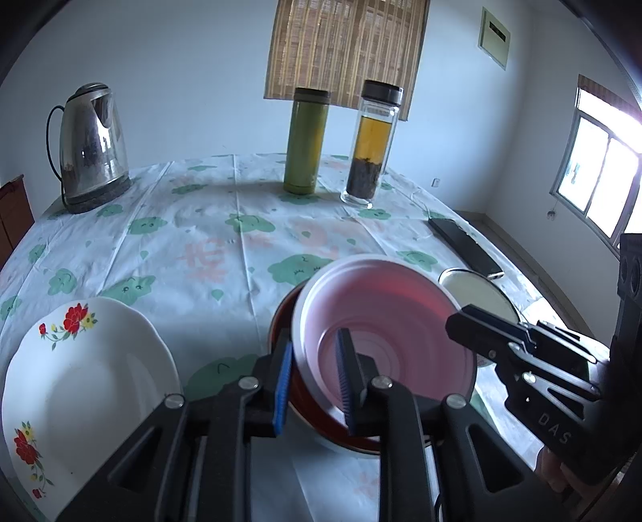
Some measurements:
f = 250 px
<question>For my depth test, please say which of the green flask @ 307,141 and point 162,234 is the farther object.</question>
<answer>the green flask @ 307,141</answer>
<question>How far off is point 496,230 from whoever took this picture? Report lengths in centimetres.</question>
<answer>roughly 256.3 cm</answer>
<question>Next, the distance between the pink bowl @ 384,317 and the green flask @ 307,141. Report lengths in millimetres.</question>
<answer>roughly 316 mm</answer>
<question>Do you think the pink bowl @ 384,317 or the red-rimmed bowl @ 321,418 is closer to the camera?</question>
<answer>the red-rimmed bowl</answer>
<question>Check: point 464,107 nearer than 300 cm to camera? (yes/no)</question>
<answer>yes</answer>
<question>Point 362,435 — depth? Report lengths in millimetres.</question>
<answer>roughly 67 mm</answer>
